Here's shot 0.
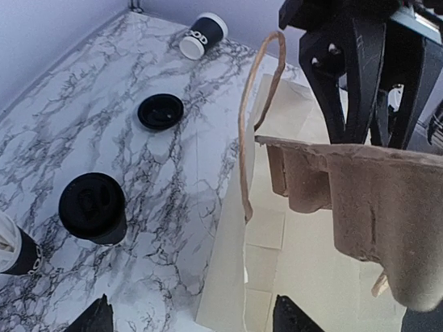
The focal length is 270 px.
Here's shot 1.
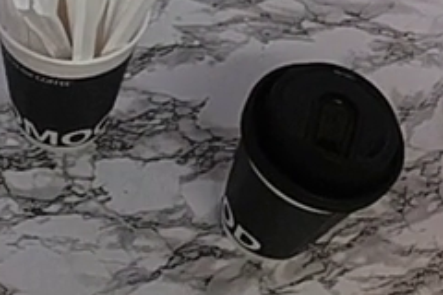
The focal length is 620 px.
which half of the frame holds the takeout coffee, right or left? Right
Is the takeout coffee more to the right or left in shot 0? Left
